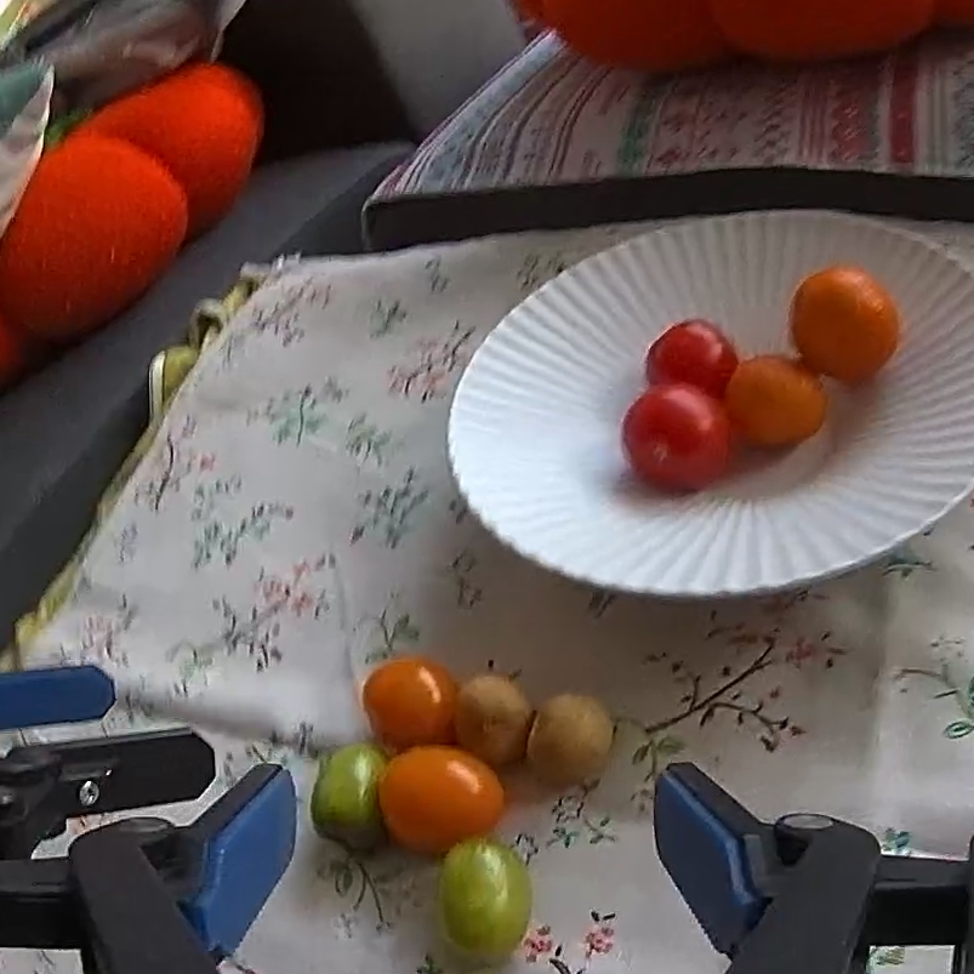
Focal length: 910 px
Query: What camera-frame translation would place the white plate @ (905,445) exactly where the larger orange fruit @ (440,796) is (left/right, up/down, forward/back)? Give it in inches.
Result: left 6.1 inches, down 4.2 inches, back 0.7 inches
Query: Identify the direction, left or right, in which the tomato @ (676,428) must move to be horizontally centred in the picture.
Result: left
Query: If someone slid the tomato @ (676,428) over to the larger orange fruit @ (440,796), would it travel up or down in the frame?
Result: down
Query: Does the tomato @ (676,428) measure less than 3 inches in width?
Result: yes
